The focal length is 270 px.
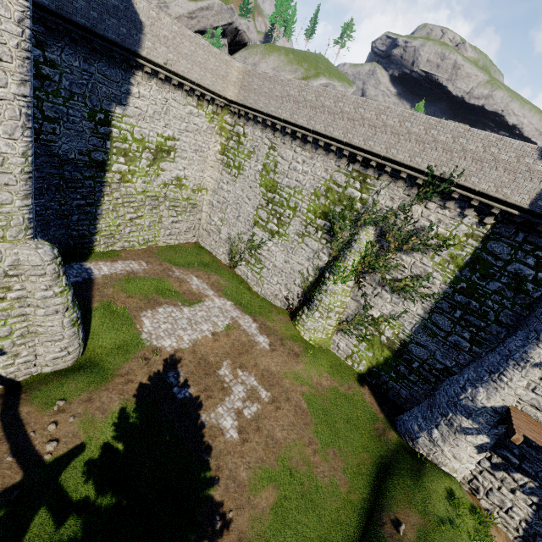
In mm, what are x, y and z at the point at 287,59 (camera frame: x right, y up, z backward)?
(3392, 43394, -55656)

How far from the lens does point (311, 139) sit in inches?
752

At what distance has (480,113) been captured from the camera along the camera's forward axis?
245ft

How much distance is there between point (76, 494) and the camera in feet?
30.4

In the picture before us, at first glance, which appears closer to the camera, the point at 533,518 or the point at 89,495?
the point at 89,495

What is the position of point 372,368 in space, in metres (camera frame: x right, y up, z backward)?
(7.22, -6.98, -19.34)

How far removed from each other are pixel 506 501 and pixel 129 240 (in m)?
28.0

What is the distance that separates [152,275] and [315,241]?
12.4 meters

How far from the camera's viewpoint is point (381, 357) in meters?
18.8

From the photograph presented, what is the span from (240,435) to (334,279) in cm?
1111

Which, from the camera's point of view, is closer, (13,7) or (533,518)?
(13,7)

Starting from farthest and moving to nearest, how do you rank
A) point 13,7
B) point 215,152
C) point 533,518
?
1. point 215,152
2. point 533,518
3. point 13,7

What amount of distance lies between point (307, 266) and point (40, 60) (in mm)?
19407

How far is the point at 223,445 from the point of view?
12430 mm

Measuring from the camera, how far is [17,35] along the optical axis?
7.67 meters

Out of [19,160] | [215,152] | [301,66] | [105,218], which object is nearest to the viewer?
[19,160]

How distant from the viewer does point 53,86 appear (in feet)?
48.3

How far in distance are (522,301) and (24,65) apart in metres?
22.7

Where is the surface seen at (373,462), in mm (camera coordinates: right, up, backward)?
(5497, -10247, -14477)

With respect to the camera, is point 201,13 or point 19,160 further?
point 201,13

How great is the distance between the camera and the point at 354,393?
18.4m

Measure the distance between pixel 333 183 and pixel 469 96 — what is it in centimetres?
8377

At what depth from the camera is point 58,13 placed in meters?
13.1
